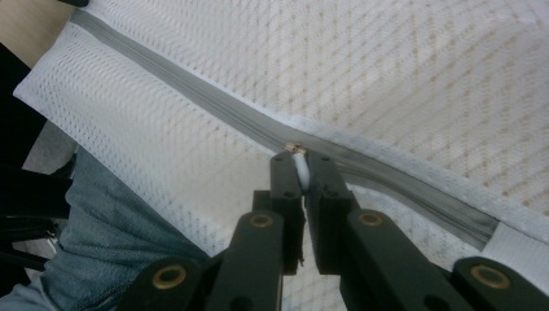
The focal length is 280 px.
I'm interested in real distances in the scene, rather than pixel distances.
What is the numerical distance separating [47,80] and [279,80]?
0.706 ft

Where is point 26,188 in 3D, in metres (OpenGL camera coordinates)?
(-0.335, -0.045, -0.378)

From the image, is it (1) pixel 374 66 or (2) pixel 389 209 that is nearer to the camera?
(2) pixel 389 209

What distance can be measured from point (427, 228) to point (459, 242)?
12mm

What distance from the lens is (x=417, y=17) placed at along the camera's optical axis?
5.61 inches

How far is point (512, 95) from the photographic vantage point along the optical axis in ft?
0.408

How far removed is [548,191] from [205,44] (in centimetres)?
20.5

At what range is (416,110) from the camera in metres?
0.141

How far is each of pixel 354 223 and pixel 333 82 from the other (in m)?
0.107

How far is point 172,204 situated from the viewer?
0.633 ft

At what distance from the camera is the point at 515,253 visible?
0.096 metres

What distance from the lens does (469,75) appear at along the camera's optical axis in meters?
0.132

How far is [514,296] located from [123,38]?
0.281 m

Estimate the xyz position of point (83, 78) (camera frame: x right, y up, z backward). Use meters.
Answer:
(-0.160, 0.064, -0.234)

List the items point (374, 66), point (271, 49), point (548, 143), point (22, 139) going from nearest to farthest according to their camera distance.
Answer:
point (548, 143)
point (374, 66)
point (271, 49)
point (22, 139)

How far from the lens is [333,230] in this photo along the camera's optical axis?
7.7cm

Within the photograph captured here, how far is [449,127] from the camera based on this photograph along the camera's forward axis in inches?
5.34

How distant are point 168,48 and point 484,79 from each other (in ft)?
0.664

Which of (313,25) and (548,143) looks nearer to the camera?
(548,143)

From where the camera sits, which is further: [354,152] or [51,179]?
[51,179]

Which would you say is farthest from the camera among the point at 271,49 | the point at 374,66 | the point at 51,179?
the point at 51,179

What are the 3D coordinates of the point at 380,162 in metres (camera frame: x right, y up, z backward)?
(0.051, -0.004, -0.136)

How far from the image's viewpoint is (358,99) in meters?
0.151
